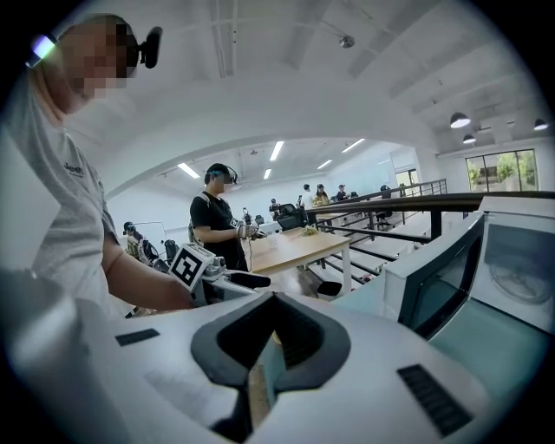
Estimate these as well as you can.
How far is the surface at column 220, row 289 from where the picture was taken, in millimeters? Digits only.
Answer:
200
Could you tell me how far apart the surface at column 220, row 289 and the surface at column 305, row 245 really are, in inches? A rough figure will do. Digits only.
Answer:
38
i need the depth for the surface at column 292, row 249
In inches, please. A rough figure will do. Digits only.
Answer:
43
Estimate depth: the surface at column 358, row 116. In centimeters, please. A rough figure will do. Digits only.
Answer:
190
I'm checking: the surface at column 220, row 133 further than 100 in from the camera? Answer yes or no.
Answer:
No.
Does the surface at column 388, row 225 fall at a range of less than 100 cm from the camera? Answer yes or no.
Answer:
No.
